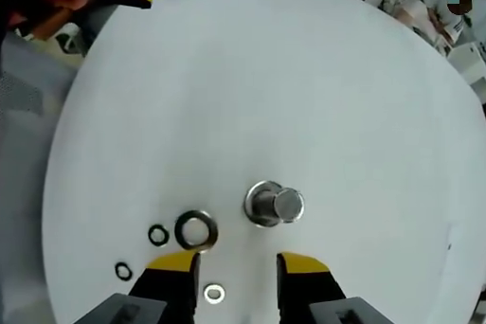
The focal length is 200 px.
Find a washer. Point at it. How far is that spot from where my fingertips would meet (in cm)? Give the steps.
Where the fingertips would meet: at (235, 258), depth ≈ 12.5 cm
Washer: at (202, 216), depth ≈ 16.1 cm
Ahead = object depth - fingertip depth = 16.1 - 12.5 = 3.6 cm
Right of the fingertips ≈ -2.6 cm
Down from the fingertips ≈ -2.1 cm
Distance = √(ahead² + right² + down²) = √(3.6² + (-2.6)² + (-2.1)²) = 4.9 cm
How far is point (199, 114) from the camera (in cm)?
17.8
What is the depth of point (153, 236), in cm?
15.6
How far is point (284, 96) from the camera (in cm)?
18.4
